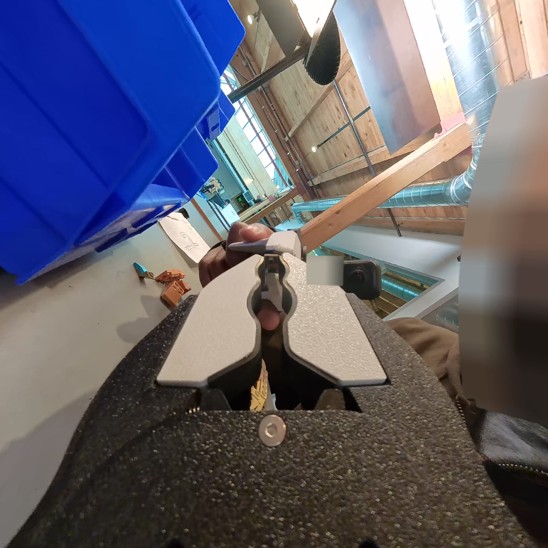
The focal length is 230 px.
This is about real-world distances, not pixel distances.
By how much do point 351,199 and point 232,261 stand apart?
1.787 metres

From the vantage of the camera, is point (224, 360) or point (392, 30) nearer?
point (224, 360)

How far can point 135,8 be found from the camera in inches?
2.57

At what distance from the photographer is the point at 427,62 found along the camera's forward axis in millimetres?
1780

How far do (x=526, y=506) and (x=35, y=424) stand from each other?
1.041ft

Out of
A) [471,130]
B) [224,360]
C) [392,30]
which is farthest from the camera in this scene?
[392,30]

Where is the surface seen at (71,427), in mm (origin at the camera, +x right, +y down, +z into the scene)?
(-87, 66, 98)

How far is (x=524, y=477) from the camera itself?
0.181 m

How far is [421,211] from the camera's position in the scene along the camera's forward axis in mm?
3455

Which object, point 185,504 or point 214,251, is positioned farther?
point 214,251

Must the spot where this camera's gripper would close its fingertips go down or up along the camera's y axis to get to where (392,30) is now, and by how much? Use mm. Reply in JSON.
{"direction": "up", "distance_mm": 1825}

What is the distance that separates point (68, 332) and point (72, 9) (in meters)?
0.132

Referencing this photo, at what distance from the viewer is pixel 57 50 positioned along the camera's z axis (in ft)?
0.217

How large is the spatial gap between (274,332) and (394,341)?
0.292 m

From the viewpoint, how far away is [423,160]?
1798mm

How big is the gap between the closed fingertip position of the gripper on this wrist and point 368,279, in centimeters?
14.8

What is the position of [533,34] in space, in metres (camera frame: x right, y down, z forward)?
(1.830, -1.686, 1.619)

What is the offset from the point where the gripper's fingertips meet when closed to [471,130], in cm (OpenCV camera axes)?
(133.2, -95.7, 140.2)

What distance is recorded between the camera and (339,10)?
165.6 centimetres

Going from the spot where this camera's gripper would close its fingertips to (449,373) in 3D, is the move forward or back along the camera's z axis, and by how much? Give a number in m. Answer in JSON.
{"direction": "forward", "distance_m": 0.136}

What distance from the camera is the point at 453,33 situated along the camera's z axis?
1.346 meters

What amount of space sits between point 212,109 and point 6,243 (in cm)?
31.5

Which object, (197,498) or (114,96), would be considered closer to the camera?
(197,498)

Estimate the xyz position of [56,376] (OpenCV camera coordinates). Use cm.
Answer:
(-10.0, 4.7, 10.5)

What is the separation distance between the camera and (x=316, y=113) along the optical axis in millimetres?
4336

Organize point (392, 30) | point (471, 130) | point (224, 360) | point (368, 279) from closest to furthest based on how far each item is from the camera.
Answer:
point (224, 360)
point (368, 279)
point (471, 130)
point (392, 30)

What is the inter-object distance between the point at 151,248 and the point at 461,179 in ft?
7.750
